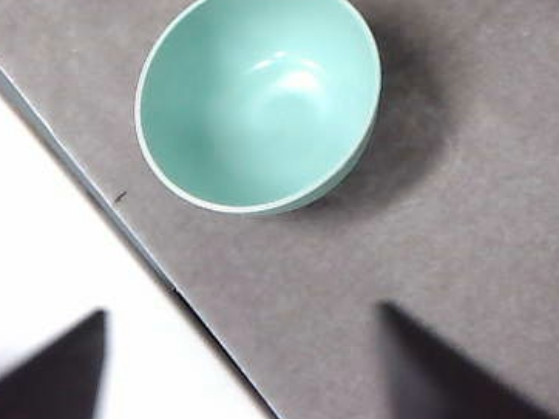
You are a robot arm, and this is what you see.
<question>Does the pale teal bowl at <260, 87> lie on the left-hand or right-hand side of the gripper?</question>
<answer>right</answer>
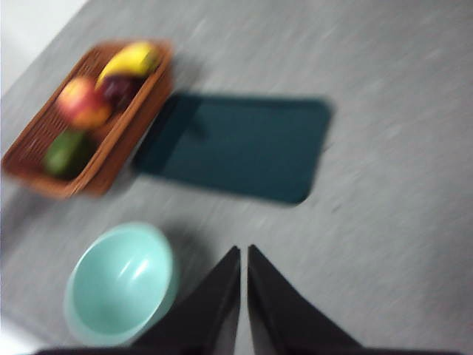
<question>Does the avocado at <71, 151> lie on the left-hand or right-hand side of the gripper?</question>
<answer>left</answer>
